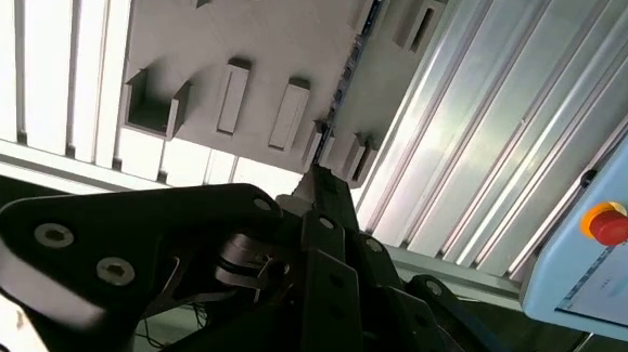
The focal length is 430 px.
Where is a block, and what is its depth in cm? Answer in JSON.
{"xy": [295, 98], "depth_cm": 32.7}
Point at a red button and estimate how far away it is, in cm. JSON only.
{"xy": [611, 226], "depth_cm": 34.8}
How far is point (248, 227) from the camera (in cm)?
11.1
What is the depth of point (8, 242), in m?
0.071
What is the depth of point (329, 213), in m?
0.130
